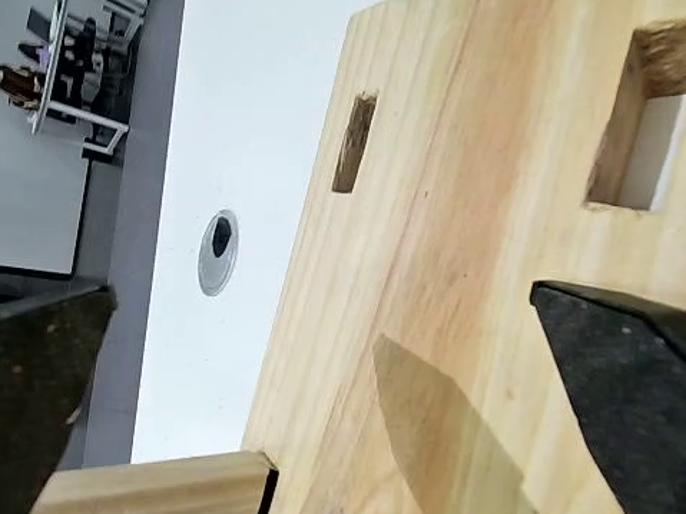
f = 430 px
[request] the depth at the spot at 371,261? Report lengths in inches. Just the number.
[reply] 5.5
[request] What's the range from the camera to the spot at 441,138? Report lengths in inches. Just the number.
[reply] 5.0
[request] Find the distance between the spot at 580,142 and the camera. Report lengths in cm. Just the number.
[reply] 9.4
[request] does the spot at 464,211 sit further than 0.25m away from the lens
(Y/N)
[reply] N
